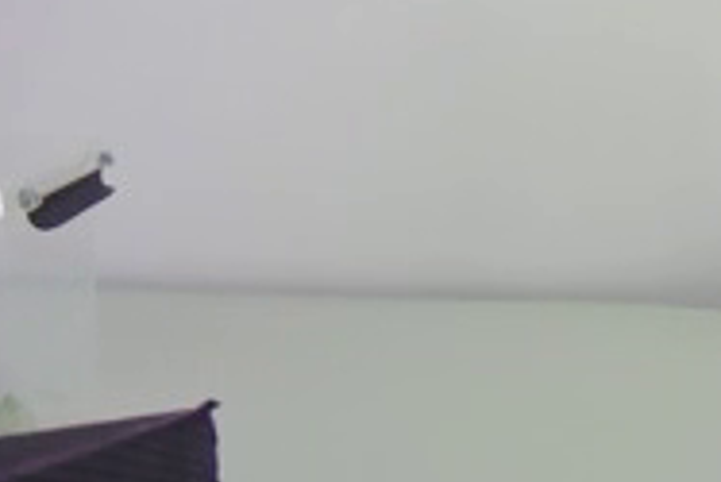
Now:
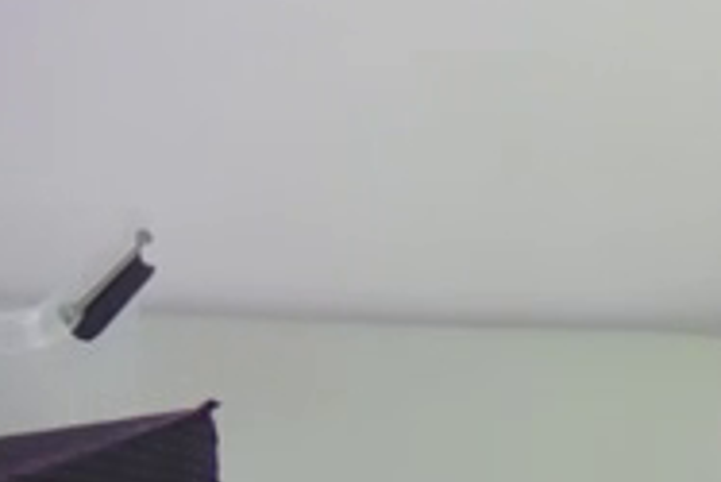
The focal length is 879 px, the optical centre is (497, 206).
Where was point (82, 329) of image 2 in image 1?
[40, 217]
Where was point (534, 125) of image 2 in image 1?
[486, 96]
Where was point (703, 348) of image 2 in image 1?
[659, 314]
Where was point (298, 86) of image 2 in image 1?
[258, 60]
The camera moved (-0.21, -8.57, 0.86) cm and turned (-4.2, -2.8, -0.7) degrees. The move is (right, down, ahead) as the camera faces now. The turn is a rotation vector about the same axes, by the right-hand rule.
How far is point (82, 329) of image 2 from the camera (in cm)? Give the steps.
In image 1: (40, 217)
Lens distortion: too large to triangulate
Estimated depth ≈ 39.0 cm
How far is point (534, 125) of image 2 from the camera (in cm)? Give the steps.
In image 1: (486, 96)
Lens distortion: small
Without the rotation = (486, 96) rotated by (4.2, 2.8, 0.7) degrees = (531, 30)
Shift in y = 30 − 125 = -95 px
Pixels from centre = 30 − 206 = -176 px
Depth = (focal length × move down − pixels from centre × move ahead) / shift = (879 × (-8.57) − (-176) × 0.86) / (-95) = (-7533.03 − (-151.36)) / (-95) = -7381.67 / (-95) = 77.7 cm
